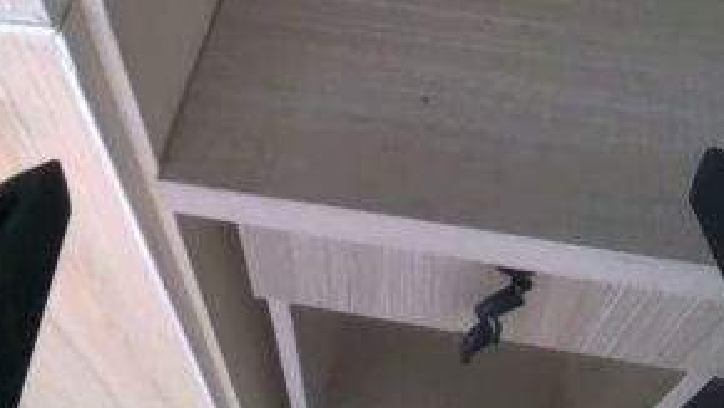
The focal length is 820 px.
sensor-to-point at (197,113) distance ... 0.397 metres
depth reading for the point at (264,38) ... 0.423 metres
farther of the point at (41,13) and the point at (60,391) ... the point at (60,391)
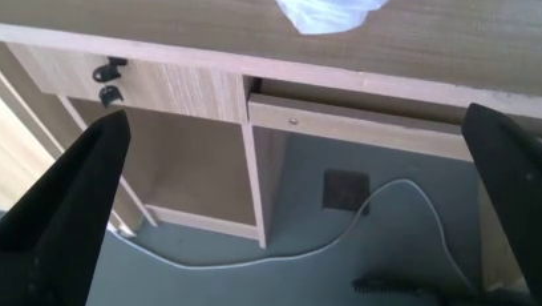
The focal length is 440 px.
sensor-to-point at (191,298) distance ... 1.001 metres
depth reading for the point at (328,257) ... 1.035 metres
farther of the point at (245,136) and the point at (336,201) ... the point at (336,201)
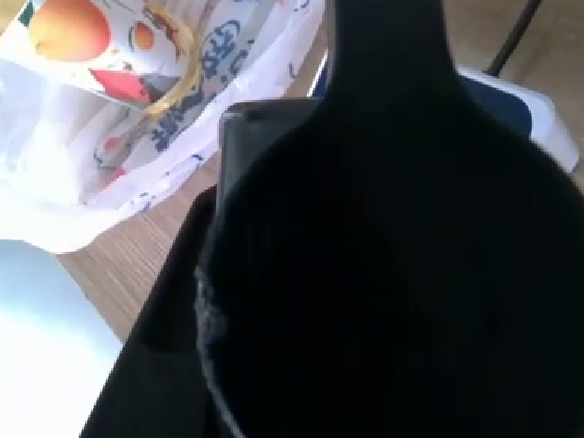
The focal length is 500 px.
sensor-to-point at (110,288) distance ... 0.361 metres
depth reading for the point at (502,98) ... 0.170 metres
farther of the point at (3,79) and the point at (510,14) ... the point at (3,79)
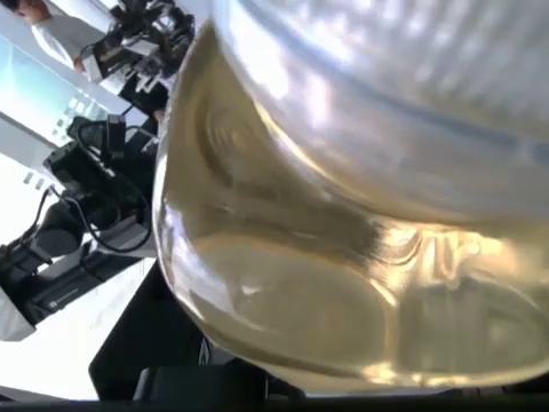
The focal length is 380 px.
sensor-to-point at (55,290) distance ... 0.739 metres
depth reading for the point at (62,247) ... 0.690 metres
